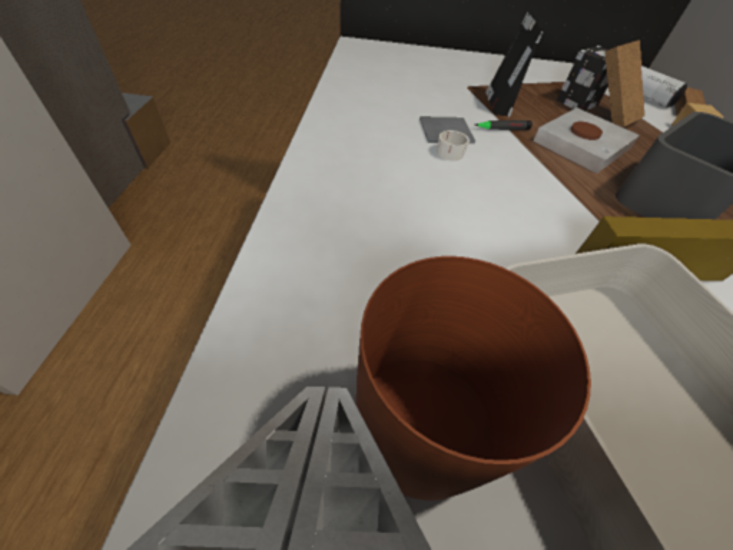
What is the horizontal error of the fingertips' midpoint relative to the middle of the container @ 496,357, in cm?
10.2
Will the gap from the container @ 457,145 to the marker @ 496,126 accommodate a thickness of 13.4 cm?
No
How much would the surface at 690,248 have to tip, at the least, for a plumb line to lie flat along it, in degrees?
0
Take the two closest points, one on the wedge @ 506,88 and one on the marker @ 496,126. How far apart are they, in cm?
4.4
